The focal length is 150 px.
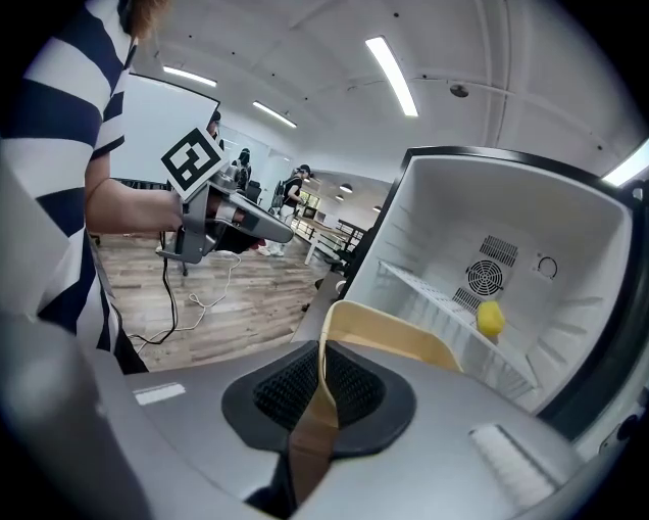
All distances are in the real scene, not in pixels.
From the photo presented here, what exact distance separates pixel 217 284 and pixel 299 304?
93.7 cm

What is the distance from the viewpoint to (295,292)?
76.75 inches

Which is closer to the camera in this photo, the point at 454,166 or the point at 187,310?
the point at 454,166

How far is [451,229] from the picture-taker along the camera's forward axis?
35.1cm

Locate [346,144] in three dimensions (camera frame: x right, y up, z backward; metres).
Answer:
(0.565, 2.962, -3.409)

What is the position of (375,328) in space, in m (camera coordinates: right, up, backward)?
(0.055, -0.075, -0.156)

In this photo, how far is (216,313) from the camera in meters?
1.125

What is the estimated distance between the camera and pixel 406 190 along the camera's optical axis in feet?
0.955

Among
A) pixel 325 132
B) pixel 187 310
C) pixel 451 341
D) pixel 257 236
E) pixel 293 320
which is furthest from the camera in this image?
pixel 325 132

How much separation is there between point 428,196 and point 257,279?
194.7cm

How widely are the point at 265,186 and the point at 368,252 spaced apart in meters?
5.255

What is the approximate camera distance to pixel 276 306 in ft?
5.074

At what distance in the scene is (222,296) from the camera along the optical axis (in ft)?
4.361

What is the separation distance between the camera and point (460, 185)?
0.792 feet

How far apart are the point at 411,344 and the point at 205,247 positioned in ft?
0.890

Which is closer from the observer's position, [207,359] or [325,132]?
[207,359]

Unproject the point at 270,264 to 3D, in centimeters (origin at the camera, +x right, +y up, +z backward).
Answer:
(-86.7, -6.6, -241.8)

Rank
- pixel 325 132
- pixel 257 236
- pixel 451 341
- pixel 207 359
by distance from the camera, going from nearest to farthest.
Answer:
pixel 257 236 < pixel 451 341 < pixel 207 359 < pixel 325 132

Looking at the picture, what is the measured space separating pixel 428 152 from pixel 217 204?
0.369 metres

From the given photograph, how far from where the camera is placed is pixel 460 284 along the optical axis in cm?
31.1

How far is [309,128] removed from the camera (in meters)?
4.010

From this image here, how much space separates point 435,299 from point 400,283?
176 mm

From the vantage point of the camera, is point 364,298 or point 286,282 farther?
point 286,282
